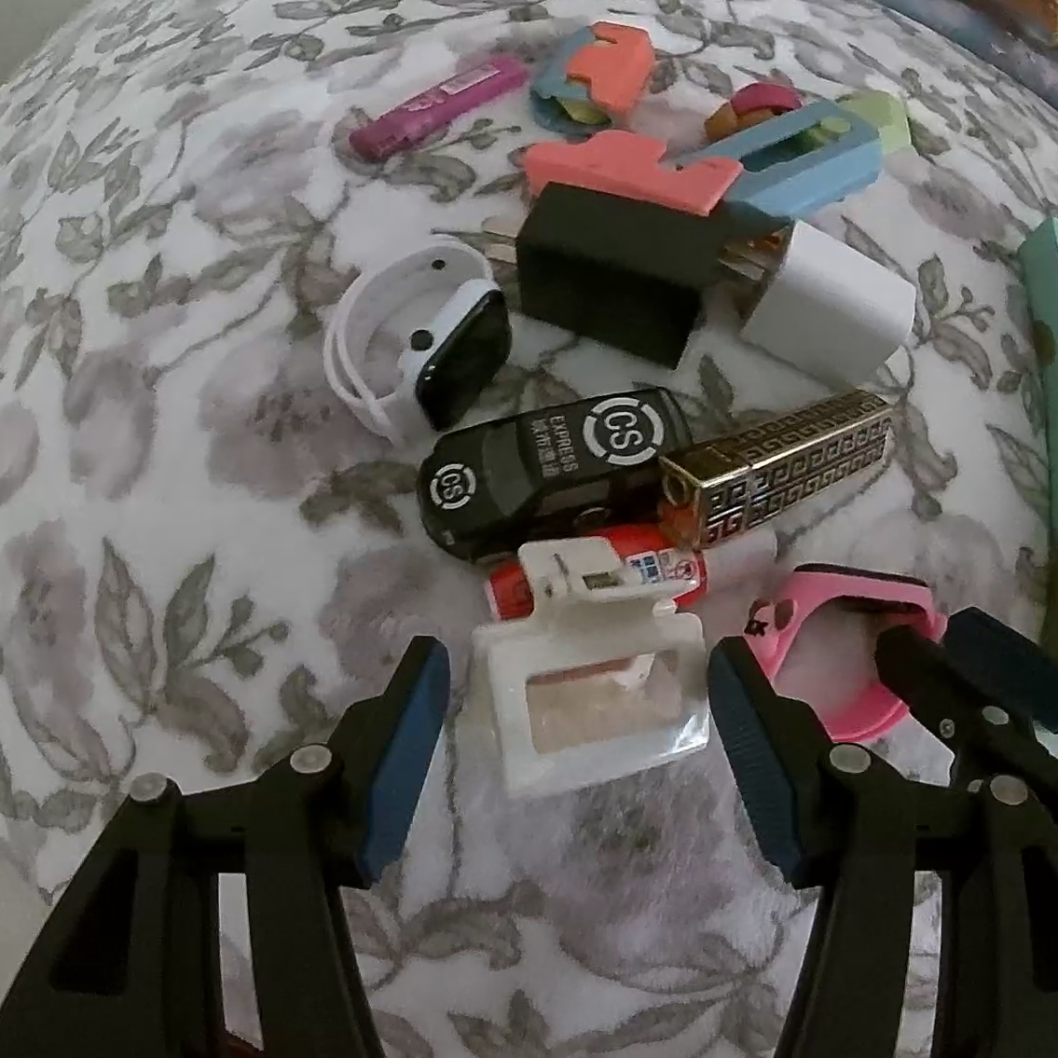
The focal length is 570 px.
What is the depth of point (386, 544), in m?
0.149
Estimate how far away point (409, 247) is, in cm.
17.3
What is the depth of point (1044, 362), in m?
0.182
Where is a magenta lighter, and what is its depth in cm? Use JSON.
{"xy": [414, 120], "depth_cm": 17.9}
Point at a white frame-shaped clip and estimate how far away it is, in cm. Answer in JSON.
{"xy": [595, 609], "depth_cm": 11.2}
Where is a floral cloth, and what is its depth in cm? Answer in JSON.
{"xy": [123, 545], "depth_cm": 14.0}
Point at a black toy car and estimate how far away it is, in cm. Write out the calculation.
Pixel: (564, 470)
Opposite edges: (420, 508), (689, 437)
Span in pixels = sqrt((689 - 420)^2 + (508 - 437)^2) = 278 px
Physical span: about 6.8 cm
Depth = focal length * physical span / span in pixels = 570 * 6.8 / 278 = 13.9 cm
